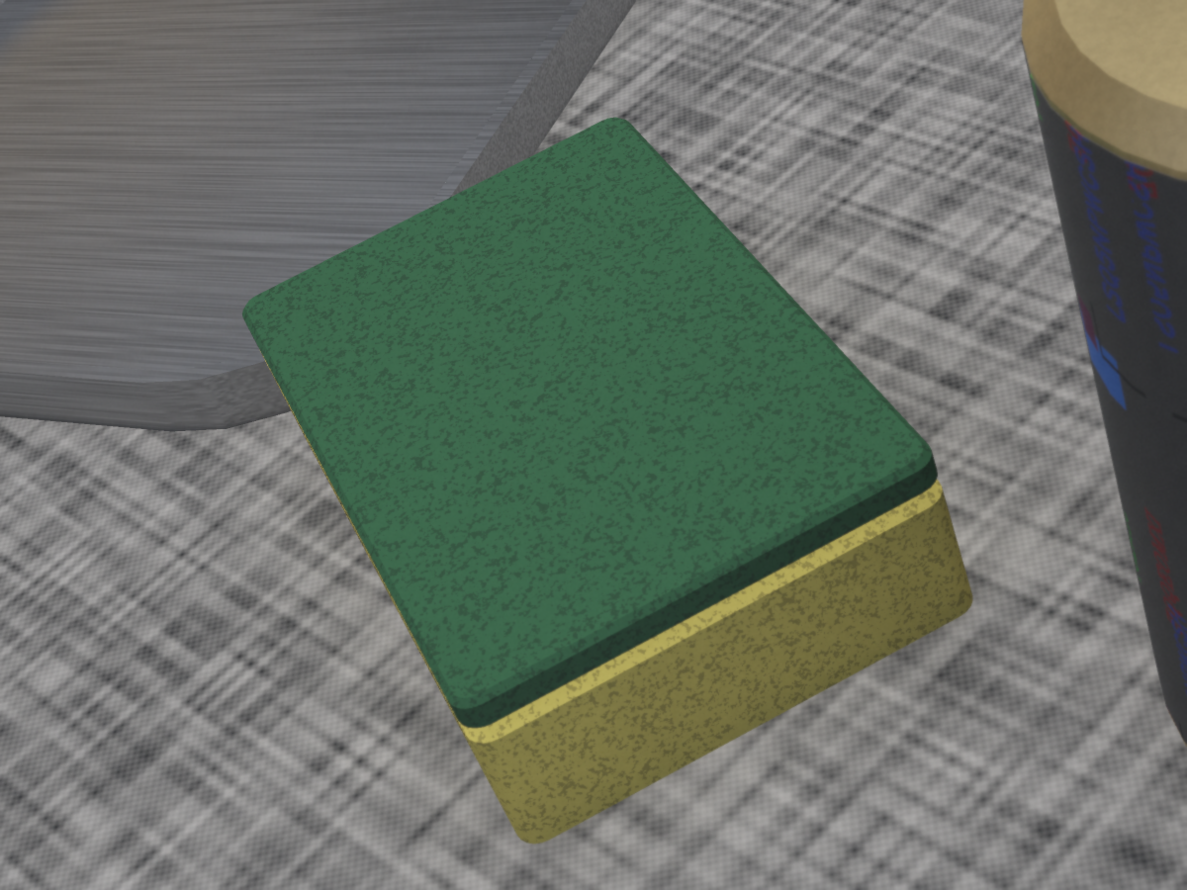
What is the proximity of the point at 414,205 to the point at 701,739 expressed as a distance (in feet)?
0.527

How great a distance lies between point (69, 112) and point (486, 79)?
0.343 ft

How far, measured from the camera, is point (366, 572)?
1.237ft

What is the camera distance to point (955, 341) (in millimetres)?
375

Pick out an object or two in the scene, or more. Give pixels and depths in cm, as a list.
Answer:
- sponge [607, 472]: 32.7 cm

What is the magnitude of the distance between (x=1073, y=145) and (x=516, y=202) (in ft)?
0.538

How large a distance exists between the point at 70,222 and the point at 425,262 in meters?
0.132

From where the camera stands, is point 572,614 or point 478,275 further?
point 478,275

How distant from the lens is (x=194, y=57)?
519 millimetres

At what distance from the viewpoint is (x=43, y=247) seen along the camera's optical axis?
47.8 centimetres

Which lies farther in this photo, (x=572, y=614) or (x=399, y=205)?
(x=399, y=205)

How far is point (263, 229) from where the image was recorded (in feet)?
1.500

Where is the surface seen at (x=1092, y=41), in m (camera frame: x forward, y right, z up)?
(0.231, 0.050, 0.040)

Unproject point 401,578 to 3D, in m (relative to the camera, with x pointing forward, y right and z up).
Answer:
(0.324, -0.027, -0.019)

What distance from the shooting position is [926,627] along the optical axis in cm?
32.7

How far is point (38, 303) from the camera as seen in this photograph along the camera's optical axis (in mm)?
462

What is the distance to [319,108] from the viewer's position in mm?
486

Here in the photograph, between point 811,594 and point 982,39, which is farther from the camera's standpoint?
point 982,39
